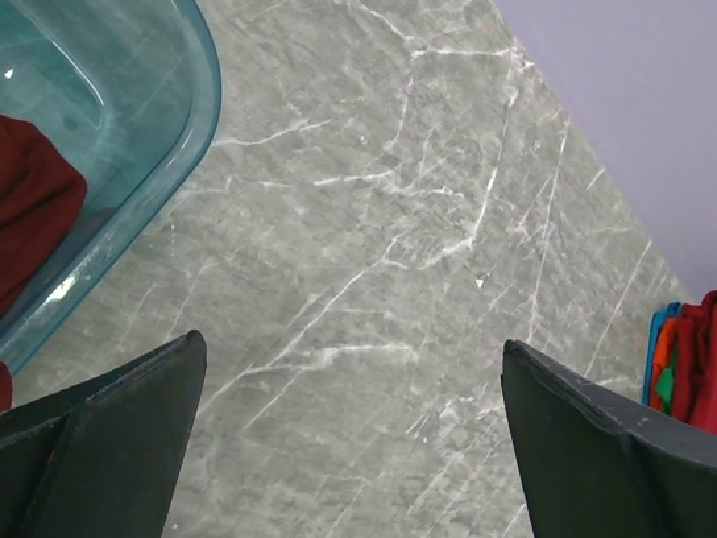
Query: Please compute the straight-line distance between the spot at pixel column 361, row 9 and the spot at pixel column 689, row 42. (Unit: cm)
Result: approximately 34.2 centimetres
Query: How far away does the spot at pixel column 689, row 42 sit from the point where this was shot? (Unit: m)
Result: approximately 0.520 metres
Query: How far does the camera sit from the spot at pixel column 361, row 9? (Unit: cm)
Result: approximately 45.1 centimetres
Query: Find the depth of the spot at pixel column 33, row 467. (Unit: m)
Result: approximately 0.076 metres
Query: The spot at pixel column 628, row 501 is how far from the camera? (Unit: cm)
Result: approximately 7.3 centimetres
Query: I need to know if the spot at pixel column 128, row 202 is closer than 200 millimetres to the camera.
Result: no
